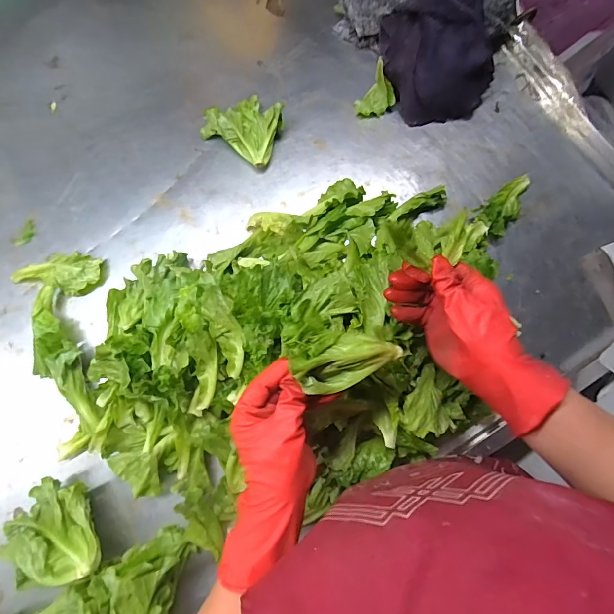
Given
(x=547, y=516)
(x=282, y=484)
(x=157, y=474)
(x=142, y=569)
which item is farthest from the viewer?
(x=157, y=474)

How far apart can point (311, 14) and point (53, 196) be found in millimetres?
476

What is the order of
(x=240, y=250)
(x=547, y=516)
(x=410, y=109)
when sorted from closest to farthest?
(x=547, y=516)
(x=240, y=250)
(x=410, y=109)

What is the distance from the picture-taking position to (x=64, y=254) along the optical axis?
1.672 ft

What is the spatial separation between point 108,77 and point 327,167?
359mm

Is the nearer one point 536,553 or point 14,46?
point 536,553

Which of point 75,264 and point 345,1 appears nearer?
point 75,264

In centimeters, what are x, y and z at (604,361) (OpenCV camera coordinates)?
(34.4, 6.3, 45.6)

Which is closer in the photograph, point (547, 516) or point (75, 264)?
point (547, 516)

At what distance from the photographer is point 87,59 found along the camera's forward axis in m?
0.593

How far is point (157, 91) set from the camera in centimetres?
57.7

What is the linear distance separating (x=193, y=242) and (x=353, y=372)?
1.001ft

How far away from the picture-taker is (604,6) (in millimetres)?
905

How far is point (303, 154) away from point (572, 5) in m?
0.940

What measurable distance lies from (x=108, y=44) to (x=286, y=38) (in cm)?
27.2

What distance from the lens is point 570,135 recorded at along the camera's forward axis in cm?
55.9

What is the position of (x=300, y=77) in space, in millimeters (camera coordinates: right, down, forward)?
(-10, -340, 579)

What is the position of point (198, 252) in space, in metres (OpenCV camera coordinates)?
(-0.143, -0.072, 0.518)

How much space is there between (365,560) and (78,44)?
764mm

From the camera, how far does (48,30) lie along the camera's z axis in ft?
1.985

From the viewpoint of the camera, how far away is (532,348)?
48.9cm

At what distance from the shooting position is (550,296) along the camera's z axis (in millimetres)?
505

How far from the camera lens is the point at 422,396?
415mm
